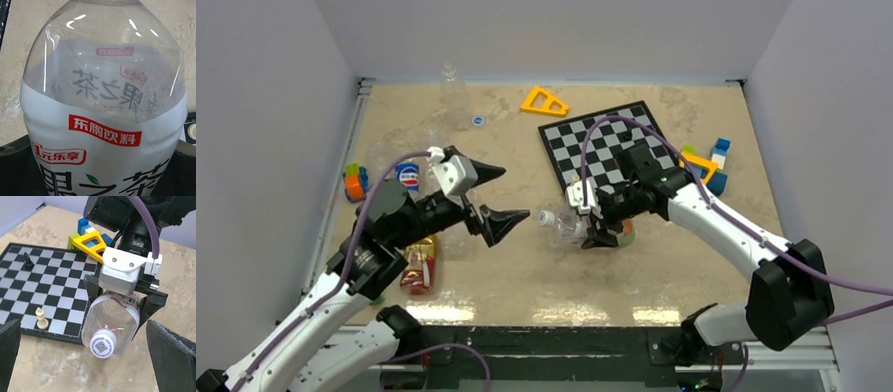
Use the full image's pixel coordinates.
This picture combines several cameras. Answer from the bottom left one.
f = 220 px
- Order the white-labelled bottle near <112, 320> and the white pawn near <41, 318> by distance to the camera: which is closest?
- the white-labelled bottle
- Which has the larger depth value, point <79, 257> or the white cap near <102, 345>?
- point <79, 257>
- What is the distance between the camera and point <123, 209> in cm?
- 29.2 cm
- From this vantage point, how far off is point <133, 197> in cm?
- 18.3 cm
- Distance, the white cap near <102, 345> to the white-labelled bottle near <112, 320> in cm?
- 5.2 cm
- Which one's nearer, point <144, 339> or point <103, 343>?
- point <103, 343>
